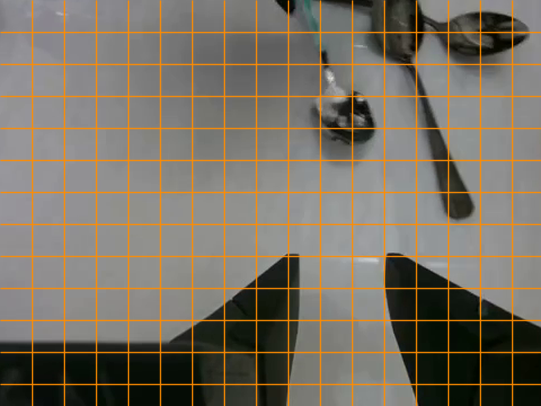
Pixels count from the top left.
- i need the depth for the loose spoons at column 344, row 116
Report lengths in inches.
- 8.9 inches
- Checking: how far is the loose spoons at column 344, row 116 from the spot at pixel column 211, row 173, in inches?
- 3.6 inches
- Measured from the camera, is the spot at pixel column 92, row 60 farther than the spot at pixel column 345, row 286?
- yes
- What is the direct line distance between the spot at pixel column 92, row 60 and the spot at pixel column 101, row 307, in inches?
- 6.9 inches
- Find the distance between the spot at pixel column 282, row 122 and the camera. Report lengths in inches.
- 9.7 inches
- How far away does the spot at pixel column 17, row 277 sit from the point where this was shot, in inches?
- 9.2 inches
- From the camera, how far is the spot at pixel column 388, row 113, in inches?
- 9.4 inches
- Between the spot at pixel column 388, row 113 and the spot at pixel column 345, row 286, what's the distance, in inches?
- 4.7 inches
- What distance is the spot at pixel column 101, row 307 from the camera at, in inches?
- 8.8 inches
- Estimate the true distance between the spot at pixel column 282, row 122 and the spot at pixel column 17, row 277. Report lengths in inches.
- 7.4 inches
